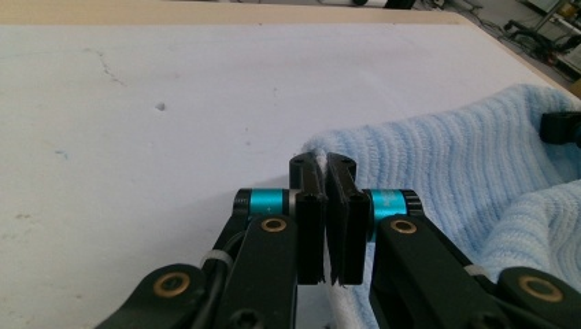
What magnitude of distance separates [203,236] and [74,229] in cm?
5.5

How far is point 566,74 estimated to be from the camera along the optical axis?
2504mm

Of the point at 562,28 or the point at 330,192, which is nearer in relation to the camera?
the point at 330,192

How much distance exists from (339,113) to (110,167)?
0.162 meters

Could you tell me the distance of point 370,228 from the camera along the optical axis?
0.265 ft

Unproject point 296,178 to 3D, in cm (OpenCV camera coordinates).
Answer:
(0.2, 0.5, 10.0)

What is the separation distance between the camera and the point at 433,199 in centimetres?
17.9

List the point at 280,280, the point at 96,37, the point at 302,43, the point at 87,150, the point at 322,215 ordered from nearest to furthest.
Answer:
1. the point at 280,280
2. the point at 322,215
3. the point at 87,150
4. the point at 96,37
5. the point at 302,43

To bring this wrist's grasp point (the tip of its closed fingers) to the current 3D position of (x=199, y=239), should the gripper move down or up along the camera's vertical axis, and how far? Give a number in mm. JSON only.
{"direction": "down", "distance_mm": 28}

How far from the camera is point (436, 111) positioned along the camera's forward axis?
28.3 centimetres

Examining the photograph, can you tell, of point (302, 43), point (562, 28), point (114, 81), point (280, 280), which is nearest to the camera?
point (280, 280)

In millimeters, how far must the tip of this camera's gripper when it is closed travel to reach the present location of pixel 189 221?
71

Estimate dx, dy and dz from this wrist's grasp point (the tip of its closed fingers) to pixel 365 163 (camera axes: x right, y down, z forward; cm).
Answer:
(3.1, -0.8, 5.0)

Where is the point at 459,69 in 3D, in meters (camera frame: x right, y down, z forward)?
(0.209, -0.118, 0.365)

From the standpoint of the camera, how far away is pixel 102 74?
7.45 inches

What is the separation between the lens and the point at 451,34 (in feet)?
1.428

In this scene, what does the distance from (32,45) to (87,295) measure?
16.8 centimetres

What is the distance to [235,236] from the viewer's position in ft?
0.244

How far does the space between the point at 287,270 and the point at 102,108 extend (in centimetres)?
16.8

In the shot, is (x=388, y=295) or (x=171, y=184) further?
(x=171, y=184)

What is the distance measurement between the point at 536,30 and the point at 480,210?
11.960 feet

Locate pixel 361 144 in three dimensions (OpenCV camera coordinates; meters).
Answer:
(0.038, -0.011, 0.163)

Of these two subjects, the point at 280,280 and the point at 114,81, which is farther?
the point at 114,81

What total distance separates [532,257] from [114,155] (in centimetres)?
21.4

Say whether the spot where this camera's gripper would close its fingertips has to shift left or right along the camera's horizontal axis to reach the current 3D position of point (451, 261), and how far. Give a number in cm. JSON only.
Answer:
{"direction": "right", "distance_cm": 2.3}

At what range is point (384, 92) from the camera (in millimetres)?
277

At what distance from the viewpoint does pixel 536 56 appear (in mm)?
2617
